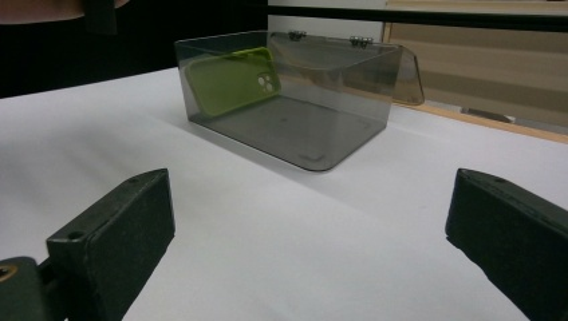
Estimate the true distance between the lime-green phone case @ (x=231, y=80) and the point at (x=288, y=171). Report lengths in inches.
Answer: roughly 4.4 inches
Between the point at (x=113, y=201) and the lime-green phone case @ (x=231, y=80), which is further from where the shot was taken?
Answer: the lime-green phone case @ (x=231, y=80)
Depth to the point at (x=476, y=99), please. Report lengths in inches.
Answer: roughly 50.6 inches
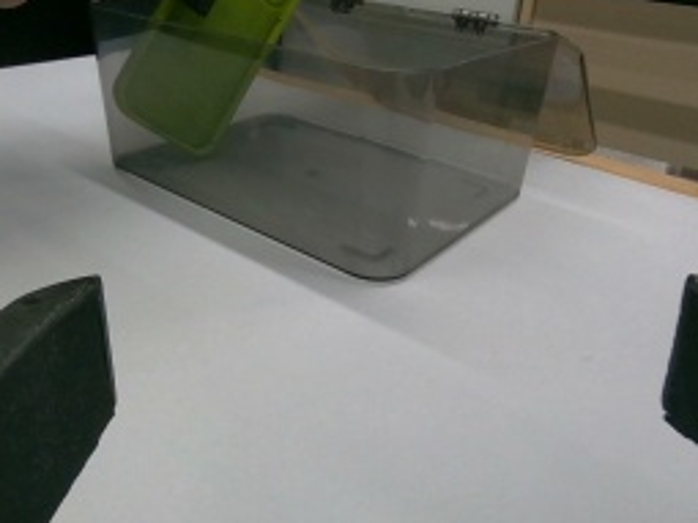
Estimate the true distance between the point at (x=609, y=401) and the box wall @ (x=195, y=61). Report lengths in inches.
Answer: roughly 9.4 inches
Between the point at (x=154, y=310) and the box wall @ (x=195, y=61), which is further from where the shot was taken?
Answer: the box wall @ (x=195, y=61)
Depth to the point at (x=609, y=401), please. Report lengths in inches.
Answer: roughly 8.7 inches
